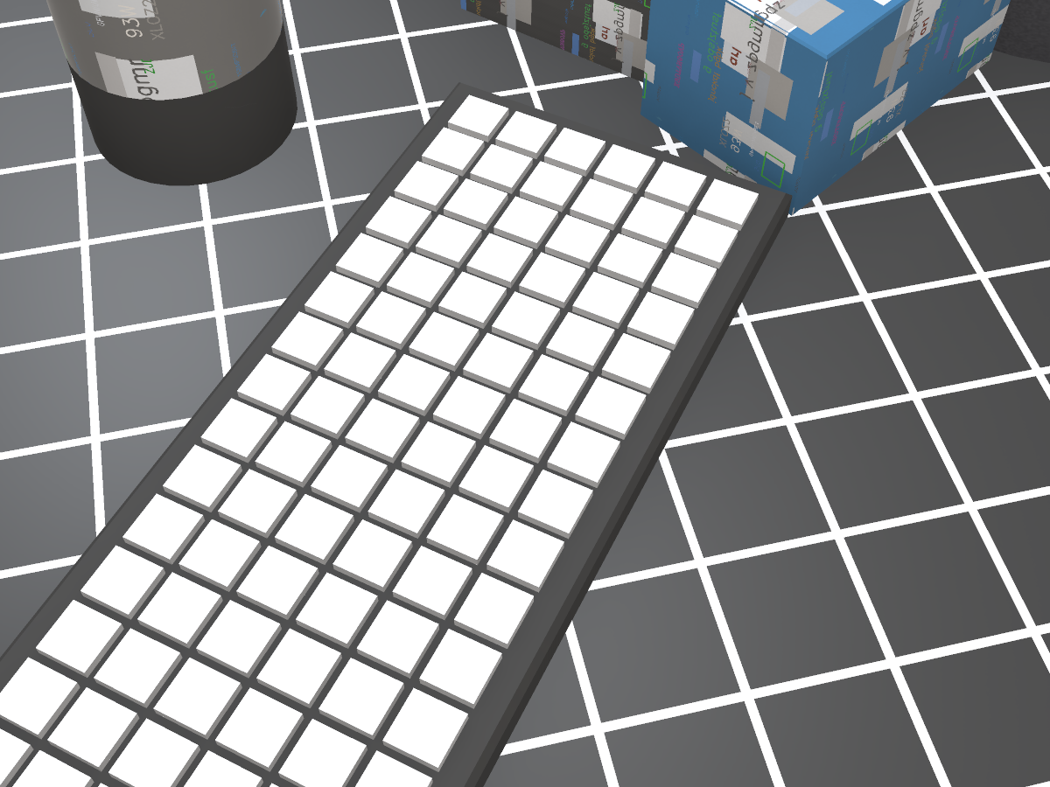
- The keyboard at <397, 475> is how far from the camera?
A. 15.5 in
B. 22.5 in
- A.
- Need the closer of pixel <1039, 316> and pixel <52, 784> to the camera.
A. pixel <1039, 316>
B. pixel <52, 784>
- B.
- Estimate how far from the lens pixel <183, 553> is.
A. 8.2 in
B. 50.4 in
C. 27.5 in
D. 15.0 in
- D.
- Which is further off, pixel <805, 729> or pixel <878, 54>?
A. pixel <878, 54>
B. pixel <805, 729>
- A.
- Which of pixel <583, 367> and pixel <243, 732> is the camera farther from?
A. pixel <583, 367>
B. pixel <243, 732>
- A.
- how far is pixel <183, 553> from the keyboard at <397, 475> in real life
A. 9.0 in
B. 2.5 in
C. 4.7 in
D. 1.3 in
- B.
